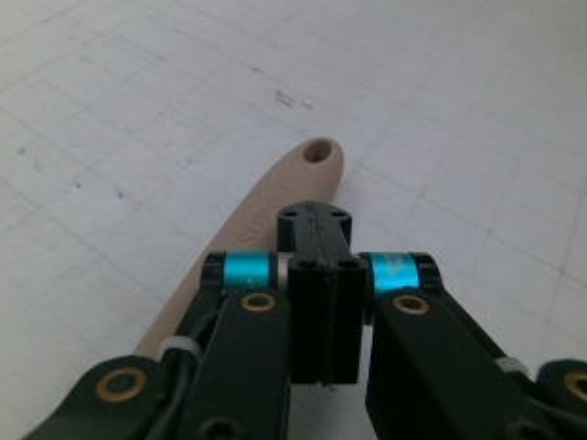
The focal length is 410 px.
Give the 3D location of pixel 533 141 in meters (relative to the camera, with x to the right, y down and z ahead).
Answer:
(0.095, -0.031, 0.166)

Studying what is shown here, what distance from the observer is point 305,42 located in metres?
0.186

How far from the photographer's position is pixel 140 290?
0.365 ft

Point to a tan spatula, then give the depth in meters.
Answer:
[268,205], 0.107 meters

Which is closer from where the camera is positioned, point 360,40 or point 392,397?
point 392,397

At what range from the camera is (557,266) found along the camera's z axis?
13.4 cm

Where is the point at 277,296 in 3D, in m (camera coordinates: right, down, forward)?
(-0.003, 0.013, 0.071)

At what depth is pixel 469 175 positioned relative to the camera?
5.96 inches

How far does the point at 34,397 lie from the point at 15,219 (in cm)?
5.4

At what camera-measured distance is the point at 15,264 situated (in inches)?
4.35

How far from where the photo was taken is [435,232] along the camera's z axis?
135mm

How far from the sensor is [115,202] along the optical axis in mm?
126

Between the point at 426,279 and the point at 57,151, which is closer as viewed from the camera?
the point at 426,279

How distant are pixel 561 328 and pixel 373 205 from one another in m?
0.064

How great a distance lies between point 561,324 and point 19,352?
148mm

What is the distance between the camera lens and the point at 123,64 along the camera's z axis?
0.163 m

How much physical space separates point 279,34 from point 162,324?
0.149 m

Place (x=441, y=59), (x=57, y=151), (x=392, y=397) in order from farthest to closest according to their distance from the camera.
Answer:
(x=441, y=59) > (x=57, y=151) > (x=392, y=397)
